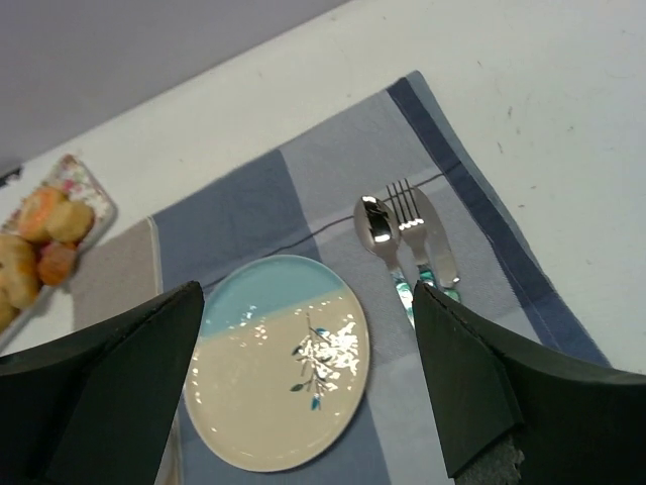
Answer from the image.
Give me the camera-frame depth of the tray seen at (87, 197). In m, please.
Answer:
approximately 0.638m
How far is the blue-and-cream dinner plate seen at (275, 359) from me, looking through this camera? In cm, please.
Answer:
approximately 39.6cm
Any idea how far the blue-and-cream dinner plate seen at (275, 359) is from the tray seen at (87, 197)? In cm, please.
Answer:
approximately 45.7cm
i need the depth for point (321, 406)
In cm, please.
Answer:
approximately 35.9cm
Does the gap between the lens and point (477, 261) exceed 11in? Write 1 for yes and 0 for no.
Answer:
1
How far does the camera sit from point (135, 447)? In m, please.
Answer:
approximately 0.098m
